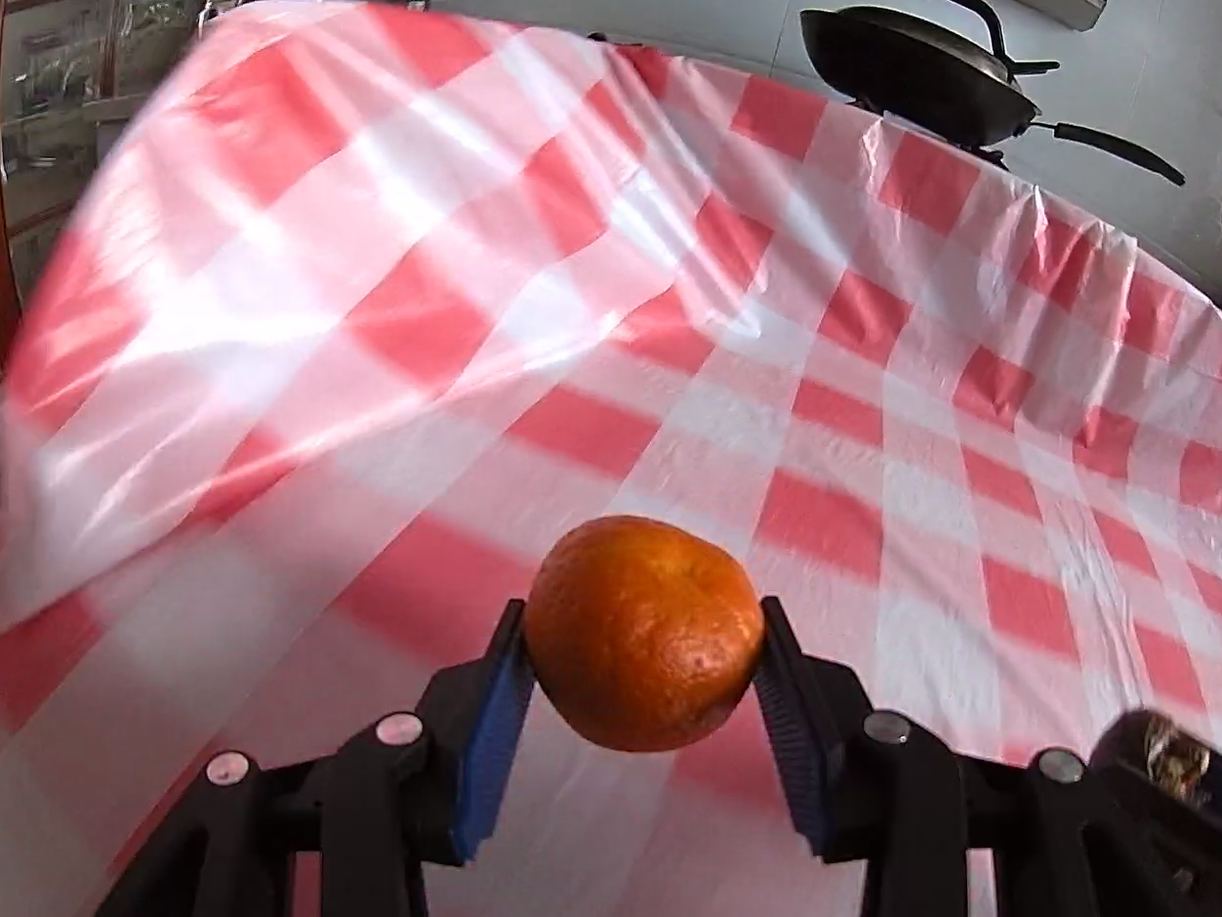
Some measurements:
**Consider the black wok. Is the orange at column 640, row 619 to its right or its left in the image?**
left

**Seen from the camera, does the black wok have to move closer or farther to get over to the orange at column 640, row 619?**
closer

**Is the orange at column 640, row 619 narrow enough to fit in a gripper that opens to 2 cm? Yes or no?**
no

